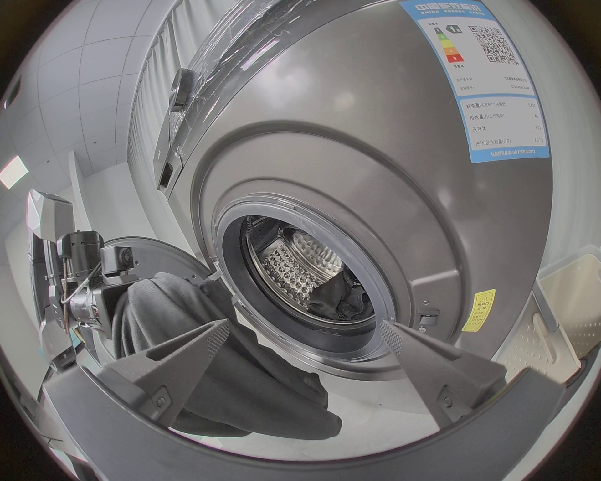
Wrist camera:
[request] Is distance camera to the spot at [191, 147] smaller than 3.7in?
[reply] No.
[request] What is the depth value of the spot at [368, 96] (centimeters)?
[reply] About 7cm.
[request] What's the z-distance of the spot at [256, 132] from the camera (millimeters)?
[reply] About 126mm.
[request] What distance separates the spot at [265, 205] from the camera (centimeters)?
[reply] About 16cm.
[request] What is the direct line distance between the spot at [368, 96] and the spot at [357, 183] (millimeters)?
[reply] About 58mm.
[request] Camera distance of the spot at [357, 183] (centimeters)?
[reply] About 11cm.
